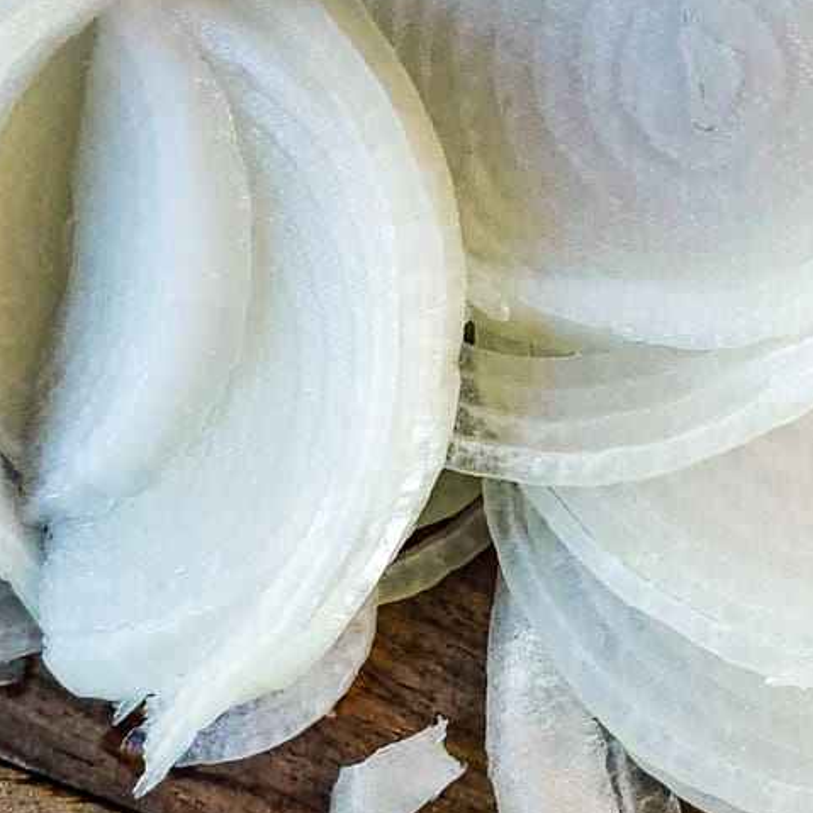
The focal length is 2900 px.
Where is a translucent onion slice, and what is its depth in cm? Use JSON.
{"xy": [291, 386], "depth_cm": 31.2}
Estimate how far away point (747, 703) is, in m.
0.331
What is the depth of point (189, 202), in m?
0.307
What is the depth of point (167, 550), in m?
0.316
